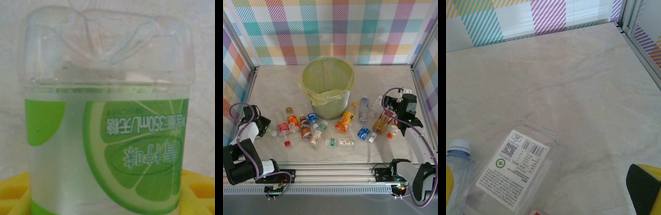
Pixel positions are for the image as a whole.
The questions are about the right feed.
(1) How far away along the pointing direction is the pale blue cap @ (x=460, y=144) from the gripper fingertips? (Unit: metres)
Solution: Still 0.142 metres.
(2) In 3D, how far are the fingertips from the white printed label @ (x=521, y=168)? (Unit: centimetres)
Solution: Approximately 13.5 centimetres.
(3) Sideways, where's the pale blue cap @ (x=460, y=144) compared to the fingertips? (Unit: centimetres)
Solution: Around 11.6 centimetres to the left.
